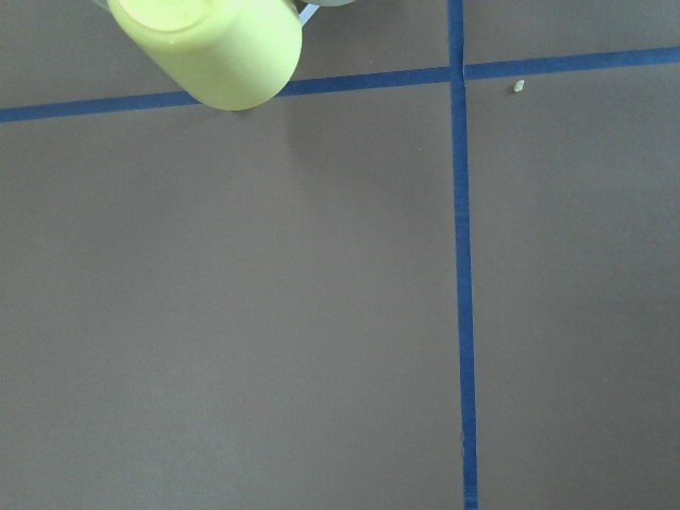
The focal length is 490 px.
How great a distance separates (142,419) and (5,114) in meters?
0.248

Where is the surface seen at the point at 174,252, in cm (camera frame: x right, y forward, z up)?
(-12.0, 35.9, 0.4)

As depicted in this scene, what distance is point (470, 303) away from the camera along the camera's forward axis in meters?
0.341

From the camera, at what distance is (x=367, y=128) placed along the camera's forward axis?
0.335 m

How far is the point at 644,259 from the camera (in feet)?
1.069

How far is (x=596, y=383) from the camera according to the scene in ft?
1.108

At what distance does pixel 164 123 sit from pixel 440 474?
319 millimetres

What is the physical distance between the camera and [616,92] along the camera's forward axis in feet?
1.037

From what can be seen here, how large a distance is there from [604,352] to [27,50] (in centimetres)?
45.8

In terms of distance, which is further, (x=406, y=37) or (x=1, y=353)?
(x=1, y=353)

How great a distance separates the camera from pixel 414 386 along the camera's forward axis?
0.351m

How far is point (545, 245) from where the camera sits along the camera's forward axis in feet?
1.087

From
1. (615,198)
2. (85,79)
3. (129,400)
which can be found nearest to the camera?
(615,198)

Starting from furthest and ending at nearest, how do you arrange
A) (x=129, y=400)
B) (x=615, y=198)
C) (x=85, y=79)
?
(x=129, y=400) > (x=85, y=79) > (x=615, y=198)

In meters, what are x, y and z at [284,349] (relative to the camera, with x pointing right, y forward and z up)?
(-0.041, 0.358, -0.066)

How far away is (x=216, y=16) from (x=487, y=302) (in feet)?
0.801

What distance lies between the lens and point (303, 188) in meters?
0.344

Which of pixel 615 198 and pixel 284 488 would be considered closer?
pixel 615 198

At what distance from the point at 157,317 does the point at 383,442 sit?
189 mm

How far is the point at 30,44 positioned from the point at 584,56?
0.382m

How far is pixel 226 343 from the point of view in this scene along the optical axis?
1.188ft

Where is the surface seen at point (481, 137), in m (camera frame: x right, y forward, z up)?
(0.094, 0.328, 0.080)
